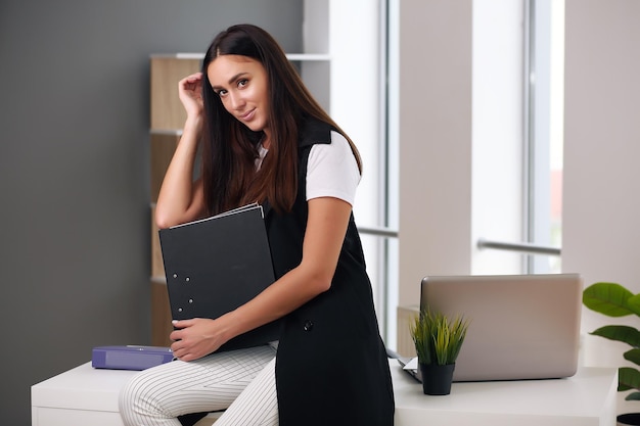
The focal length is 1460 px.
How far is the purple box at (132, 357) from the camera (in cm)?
359.5
